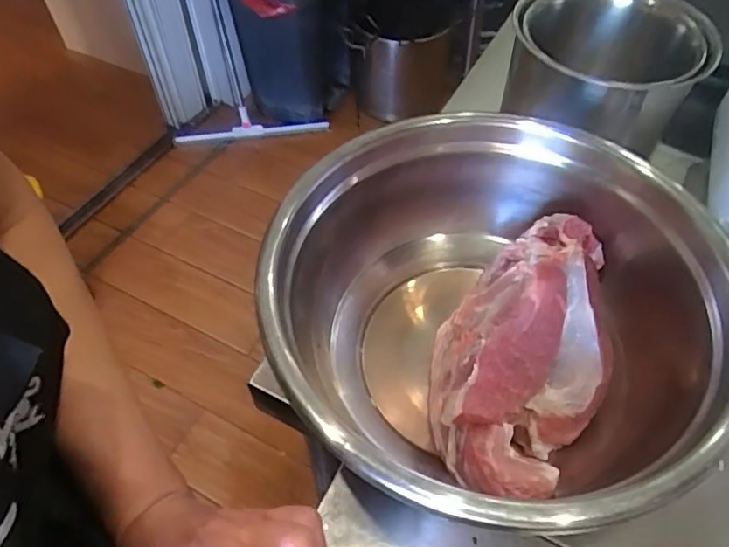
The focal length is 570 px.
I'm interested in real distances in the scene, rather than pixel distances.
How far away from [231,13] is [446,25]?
55.4cm

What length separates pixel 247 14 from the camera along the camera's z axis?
1.377 m

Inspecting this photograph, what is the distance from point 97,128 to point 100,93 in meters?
0.126

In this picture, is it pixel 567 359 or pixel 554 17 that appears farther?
pixel 554 17

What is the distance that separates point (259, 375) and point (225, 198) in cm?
115.7

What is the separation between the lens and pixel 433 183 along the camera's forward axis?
455 mm

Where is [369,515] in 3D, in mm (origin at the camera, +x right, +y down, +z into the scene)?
(3, 157, 369)

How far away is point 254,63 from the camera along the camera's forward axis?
4.950 feet

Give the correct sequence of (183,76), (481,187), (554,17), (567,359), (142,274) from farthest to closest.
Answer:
(183,76) > (142,274) > (554,17) > (481,187) > (567,359)

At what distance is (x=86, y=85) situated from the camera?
1604mm

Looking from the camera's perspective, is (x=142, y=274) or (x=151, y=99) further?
(x=151, y=99)

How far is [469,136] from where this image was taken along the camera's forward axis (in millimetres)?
427

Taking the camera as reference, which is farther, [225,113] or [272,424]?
[225,113]

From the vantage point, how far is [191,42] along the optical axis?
147.6 cm

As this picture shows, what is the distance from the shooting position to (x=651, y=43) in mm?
547

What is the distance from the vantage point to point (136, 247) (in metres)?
1.398

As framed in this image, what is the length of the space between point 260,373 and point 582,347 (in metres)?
0.224

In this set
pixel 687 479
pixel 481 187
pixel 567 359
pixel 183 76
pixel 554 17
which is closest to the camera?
pixel 687 479

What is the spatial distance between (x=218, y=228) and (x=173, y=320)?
26.9 cm

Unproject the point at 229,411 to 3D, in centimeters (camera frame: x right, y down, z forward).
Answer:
(-28.2, 28.8, 118.9)

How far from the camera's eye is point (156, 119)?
5.180 ft

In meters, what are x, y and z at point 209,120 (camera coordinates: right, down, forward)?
(-0.431, -0.426, 1.581)

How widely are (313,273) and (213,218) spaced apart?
1062 millimetres
